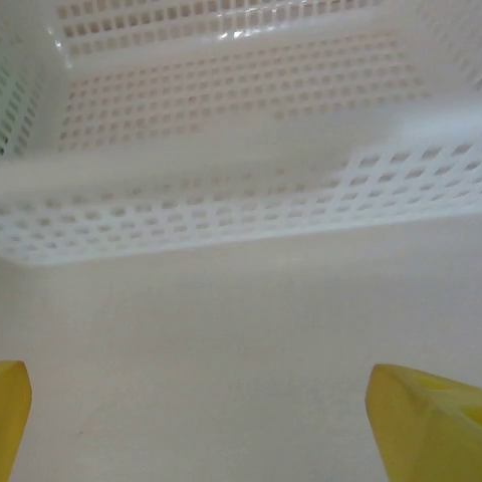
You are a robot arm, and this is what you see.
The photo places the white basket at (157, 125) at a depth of twenty-seven centimetres.
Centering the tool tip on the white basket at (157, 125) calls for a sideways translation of three centimetres to the left.
